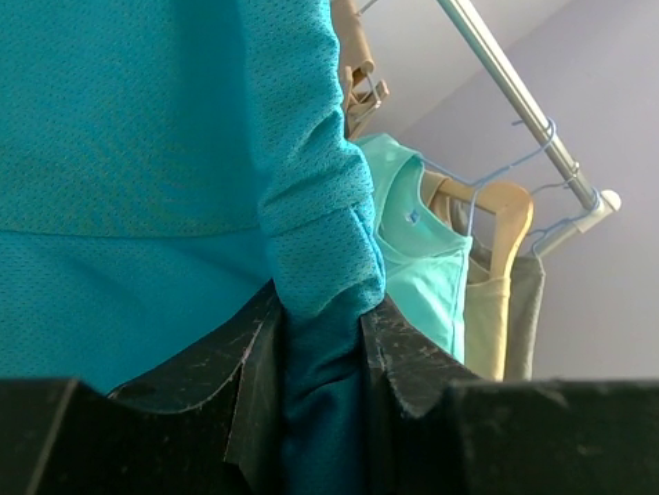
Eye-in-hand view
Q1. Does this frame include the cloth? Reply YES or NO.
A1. YES.

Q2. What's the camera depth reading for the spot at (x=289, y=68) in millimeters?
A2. Roughly 112 mm.

